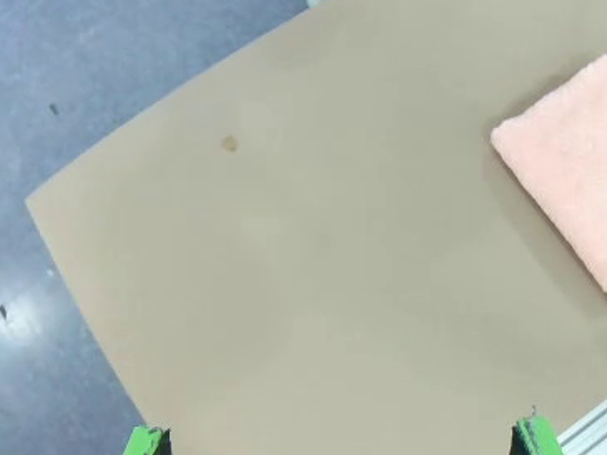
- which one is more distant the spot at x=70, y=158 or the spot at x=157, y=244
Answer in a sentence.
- The more distant is the spot at x=70, y=158.
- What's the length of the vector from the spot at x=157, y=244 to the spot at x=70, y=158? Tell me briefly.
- Around 1147 mm.
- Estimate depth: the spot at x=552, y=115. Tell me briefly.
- Maybe 637 mm.
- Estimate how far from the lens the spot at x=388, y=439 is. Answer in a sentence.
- I'd estimate 629 mm.
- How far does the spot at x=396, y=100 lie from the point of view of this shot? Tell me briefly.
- About 709 mm from the camera.
